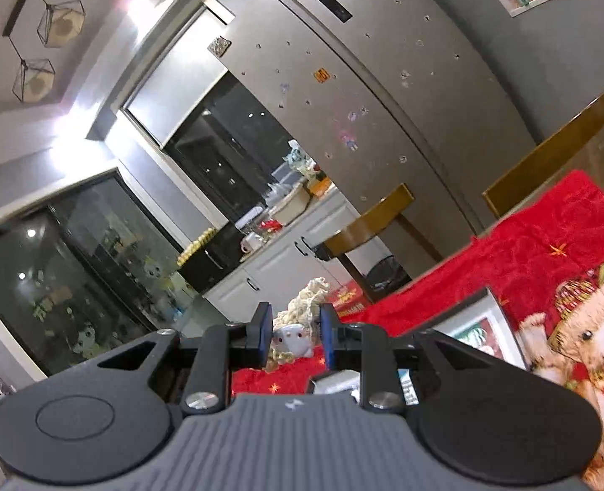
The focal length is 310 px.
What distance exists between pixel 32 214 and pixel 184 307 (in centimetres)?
141.0

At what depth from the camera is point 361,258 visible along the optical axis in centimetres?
191.4

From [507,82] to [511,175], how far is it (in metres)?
0.922

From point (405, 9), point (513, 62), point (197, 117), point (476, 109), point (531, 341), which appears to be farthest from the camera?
point (197, 117)

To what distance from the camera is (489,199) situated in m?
0.558

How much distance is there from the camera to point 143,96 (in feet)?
7.004

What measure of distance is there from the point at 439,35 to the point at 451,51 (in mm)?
88

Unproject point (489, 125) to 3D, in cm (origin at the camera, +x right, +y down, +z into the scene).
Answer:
(83.4, -52.5, 113.8)

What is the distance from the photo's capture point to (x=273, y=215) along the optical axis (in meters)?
2.006

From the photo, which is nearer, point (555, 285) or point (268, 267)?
point (555, 285)

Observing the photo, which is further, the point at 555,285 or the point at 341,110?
the point at 341,110

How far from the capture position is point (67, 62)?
1363 millimetres

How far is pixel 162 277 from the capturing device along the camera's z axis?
2252 mm

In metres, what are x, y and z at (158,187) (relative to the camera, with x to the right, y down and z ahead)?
(-1.209, -0.485, 2.418)

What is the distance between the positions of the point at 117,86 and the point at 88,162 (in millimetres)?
667

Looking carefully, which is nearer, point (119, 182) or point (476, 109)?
point (476, 109)

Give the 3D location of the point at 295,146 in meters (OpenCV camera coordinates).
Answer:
(-0.041, -0.632, 1.932)

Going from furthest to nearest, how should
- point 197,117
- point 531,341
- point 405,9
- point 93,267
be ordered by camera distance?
point 197,117, point 93,267, point 405,9, point 531,341

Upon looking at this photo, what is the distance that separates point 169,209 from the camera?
8.148 ft

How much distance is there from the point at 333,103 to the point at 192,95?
4.543ft

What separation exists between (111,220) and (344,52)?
6.671ft

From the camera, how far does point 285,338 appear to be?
13.8cm

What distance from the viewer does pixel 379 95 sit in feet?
3.928
